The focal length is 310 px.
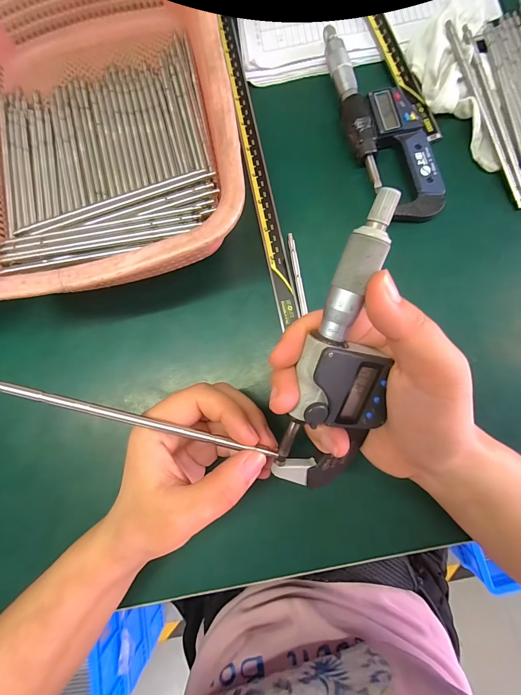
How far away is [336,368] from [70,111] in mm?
325

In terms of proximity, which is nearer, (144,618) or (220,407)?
(220,407)

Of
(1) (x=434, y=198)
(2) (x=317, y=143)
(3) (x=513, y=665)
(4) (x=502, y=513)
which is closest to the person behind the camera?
(4) (x=502, y=513)

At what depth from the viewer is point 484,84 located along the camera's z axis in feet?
0.816

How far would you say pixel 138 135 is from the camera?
0.265 meters

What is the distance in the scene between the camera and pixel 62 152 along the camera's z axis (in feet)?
0.882

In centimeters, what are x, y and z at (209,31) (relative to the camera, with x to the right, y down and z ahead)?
(-3.4, -20.7, 20.4)

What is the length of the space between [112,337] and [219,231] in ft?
0.467

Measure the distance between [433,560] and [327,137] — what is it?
1.596ft

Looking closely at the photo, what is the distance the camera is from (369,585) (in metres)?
0.311

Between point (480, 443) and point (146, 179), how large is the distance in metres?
0.292

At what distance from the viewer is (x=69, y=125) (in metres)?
0.272

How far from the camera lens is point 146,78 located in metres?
0.272

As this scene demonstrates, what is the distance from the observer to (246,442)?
0.168 m

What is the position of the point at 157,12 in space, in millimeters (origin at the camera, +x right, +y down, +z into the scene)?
(-94, -304, 283)

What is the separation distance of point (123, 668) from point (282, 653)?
0.685 m

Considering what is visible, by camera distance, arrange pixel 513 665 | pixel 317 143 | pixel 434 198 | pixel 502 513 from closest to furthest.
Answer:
pixel 502 513 → pixel 434 198 → pixel 317 143 → pixel 513 665

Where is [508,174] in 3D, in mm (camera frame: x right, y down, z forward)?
(196, -136, 246)

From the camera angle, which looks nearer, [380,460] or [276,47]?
[380,460]

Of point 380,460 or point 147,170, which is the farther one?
point 147,170

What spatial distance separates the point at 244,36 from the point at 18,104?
0.212m

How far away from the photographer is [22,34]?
0.284 meters

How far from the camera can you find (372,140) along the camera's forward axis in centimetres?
24.8
